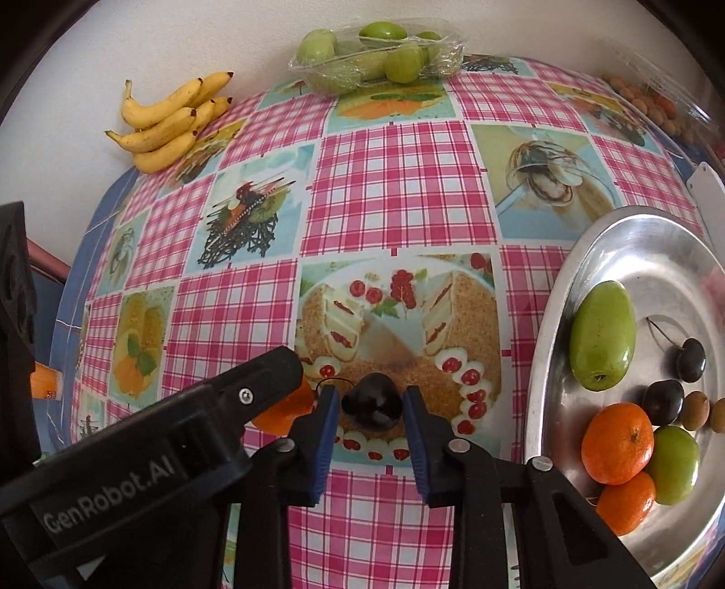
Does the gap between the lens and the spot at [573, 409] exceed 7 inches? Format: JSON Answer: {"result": false}
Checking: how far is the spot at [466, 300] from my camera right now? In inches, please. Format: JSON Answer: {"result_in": 5.6}
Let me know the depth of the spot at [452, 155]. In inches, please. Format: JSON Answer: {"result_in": 6.8}
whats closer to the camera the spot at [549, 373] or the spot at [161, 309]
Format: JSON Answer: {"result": "spot at [549, 373]"}
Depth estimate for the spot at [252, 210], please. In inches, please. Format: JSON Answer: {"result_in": 8.1}
